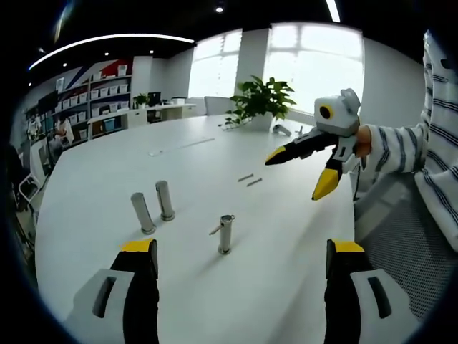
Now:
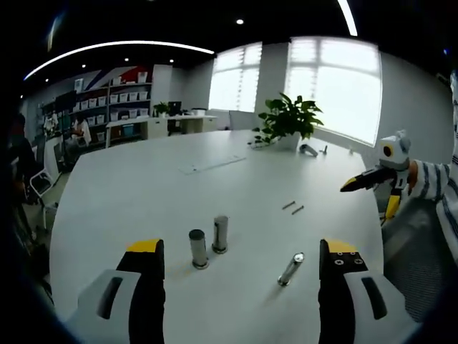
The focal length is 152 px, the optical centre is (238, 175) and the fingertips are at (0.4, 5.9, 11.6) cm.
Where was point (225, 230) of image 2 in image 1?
[168, 195]
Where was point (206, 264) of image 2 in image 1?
[152, 230]
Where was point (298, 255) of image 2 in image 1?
[226, 217]
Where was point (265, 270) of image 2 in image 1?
[208, 238]
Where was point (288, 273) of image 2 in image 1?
[224, 239]
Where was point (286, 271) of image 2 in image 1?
[221, 237]
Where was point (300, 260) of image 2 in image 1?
[227, 222]
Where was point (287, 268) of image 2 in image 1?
[220, 232]
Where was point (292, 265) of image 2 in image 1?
[221, 228]
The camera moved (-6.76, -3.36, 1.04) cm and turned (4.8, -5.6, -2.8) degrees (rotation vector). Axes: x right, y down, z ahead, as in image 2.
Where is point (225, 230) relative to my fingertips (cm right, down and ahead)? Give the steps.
Match in image 1: (168, 195)
Lens distortion: too large to triangulate
Depth by eye ≈ 19.8 cm
Right of the camera ≈ -1.8 cm
Down from the camera ≈ 7.5 cm
From the fingertips = (right, down, depth) − fingertips = (-1.8, 7.5, 19.8) − (0.4, 5.9, 11.6) = (-2.2, 1.6, 8.2) cm
Is that point where the fingertips would close? no
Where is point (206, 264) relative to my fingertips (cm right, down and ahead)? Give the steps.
Match in image 1: (152, 230)
Lens distortion: too large to triangulate
Depth by eye ≈ 18.4 cm
Right of the camera ≈ -4.6 cm
Down from the camera ≈ 12.5 cm
From the fingertips = (right, down, depth) − fingertips = (-4.6, 12.5, 18.4) − (0.4, 5.9, 11.6) = (-5.0, 6.6, 6.8) cm
Is that point where the fingertips would close? no
